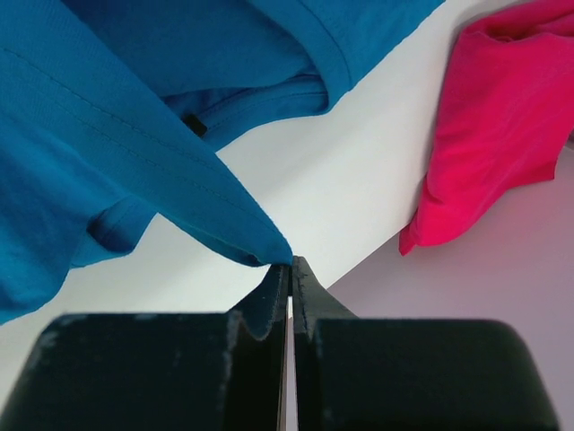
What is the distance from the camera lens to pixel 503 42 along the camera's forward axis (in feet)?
0.68

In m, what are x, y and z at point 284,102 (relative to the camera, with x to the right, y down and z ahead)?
(-0.003, -0.063, 0.190)

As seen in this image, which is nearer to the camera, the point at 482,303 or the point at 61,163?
the point at 61,163

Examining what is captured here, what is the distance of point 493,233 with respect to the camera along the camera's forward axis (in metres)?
0.36

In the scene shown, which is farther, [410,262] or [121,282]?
[410,262]

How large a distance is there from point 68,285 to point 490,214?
0.39 metres

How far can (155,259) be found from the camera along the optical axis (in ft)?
0.70

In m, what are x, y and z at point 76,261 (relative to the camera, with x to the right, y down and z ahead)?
(-0.108, 0.022, 0.175)

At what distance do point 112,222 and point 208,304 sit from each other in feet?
0.39

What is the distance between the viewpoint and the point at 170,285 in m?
0.23

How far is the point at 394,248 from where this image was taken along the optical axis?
0.39 metres

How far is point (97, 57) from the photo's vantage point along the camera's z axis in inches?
4.63

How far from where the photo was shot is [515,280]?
1.081 feet

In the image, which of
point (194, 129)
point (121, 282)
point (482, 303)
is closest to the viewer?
point (194, 129)

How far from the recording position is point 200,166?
13.4cm

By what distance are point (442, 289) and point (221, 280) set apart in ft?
0.73

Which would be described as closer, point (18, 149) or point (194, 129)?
point (18, 149)

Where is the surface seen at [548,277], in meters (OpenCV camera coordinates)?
(0.238, 0.055, 0.320)

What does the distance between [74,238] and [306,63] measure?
14.1cm

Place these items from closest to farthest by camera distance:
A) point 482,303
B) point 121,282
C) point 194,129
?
point 194,129 → point 121,282 → point 482,303

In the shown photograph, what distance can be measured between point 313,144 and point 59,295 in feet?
0.57

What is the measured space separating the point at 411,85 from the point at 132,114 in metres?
0.19

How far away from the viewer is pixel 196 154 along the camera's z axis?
0.13 m
